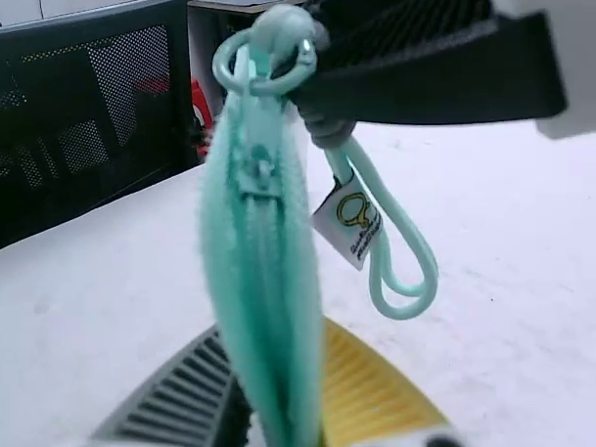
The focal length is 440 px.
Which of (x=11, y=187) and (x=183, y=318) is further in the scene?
(x=11, y=187)

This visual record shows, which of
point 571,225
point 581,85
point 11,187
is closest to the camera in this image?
point 581,85

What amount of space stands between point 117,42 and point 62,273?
1.101 feet

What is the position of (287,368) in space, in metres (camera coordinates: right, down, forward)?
(-0.002, 0.031, 0.094)

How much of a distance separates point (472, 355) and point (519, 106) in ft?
0.809

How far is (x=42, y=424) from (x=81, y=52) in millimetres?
450

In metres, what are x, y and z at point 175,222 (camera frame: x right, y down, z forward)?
(-0.124, -0.001, 0.449)

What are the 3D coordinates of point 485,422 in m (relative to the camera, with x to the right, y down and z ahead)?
(0.110, 0.117, 0.259)

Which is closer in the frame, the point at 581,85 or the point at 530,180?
the point at 581,85

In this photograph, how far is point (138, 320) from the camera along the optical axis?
344 millimetres

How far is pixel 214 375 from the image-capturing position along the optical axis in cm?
9.7

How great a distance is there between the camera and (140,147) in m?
0.684

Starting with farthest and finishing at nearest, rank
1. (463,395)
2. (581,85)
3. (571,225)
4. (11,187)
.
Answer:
(11,187)
(571,225)
(463,395)
(581,85)

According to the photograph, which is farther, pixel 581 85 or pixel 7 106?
pixel 7 106

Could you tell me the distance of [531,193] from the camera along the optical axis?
1.516ft

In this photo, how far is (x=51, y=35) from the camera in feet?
1.680

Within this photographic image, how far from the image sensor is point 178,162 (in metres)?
0.752

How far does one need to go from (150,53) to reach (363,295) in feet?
1.565

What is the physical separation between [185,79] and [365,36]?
0.625 m

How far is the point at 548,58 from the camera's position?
0.083 metres

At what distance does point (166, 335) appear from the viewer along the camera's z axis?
1.076 feet

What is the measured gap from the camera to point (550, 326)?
0.313m

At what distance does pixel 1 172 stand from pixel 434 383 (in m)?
0.556
